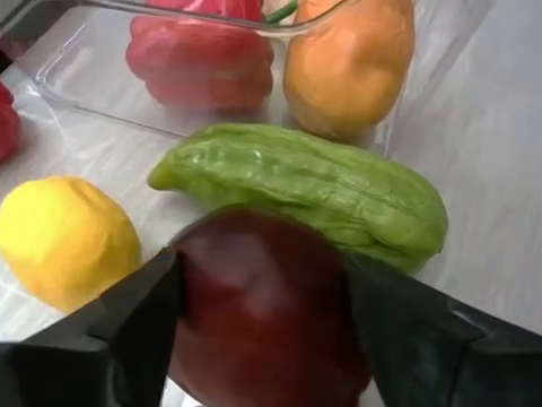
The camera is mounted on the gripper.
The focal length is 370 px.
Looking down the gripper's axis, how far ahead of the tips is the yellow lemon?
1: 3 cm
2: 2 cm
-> 2
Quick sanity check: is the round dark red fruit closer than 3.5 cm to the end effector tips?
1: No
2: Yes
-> 2
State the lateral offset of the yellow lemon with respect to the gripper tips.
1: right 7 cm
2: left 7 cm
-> 2
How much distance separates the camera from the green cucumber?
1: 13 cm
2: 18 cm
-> 1
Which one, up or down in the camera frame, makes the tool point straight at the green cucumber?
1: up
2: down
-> 1
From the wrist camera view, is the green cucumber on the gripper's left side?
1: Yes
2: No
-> 2
